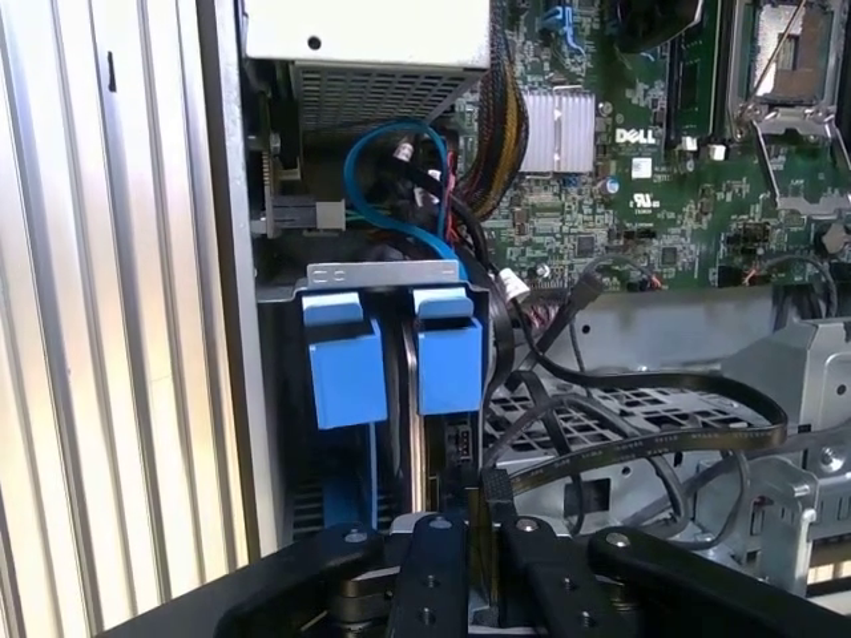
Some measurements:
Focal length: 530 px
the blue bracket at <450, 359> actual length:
38 millimetres
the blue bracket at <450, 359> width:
20 millimetres
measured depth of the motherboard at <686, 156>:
310 millimetres
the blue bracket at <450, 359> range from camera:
158 millimetres
